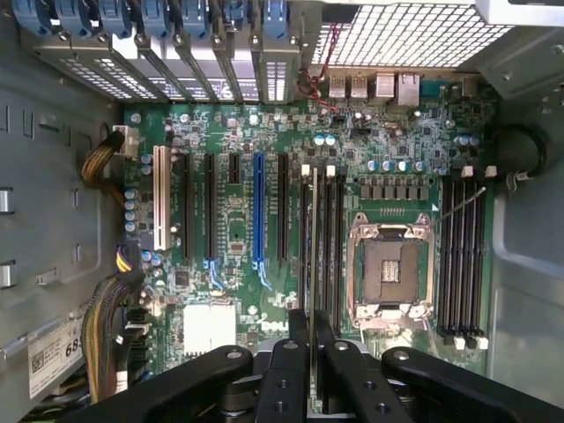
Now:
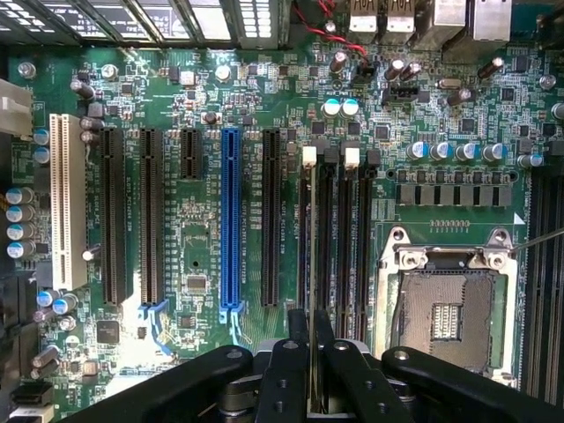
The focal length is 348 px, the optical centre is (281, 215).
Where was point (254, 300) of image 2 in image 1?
[272, 257]
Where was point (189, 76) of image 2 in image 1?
[233, 121]
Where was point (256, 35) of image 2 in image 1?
[275, 96]
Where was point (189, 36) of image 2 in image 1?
[233, 96]
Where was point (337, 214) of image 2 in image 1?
[323, 205]
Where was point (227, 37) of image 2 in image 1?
[257, 97]
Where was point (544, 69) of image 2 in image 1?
[448, 116]
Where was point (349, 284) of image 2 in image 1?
[330, 247]
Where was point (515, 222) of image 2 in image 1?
[433, 209]
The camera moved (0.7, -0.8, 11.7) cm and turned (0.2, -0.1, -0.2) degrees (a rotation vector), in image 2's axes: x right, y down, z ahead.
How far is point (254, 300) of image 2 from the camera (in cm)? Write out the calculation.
Match in image 1: (272, 257)
Lens distortion: small
With the camera's turn undone = (272, 257) rotated by (-0.2, 0.1, 0.2) degrees = (272, 258)
Parallax in y = 258 - 300 = -42 px
Pixels from centre = 258 - 215 = 43 px
Depth = (focal length * move down - pixels from centre * move ahead) / parallax = (348 * (-0.8) - 43 * 11.7) / (-42) = (-278.4 - 503.1) / (-42) = -781.5 / (-42) = 18.6 cm
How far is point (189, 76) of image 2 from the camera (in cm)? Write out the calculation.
Match in image 1: (233, 121)
Lens distortion: small
With the camera's turn undone = (233, 121) rotated by (-0.2, 0.1, 0.2) degrees = (234, 122)
Parallax in y = 122 - 76 = 46 px
Pixels from centre = 122 - 215 = -93 px
Depth = (focal length * move down - pixels from centre * move ahead) / parallax = (348 * (-0.8) - (-93) * 11.7) / 46 = (-278.4 - (-1088.1)) / 46 = 809.7 / 46 = 17.6 cm
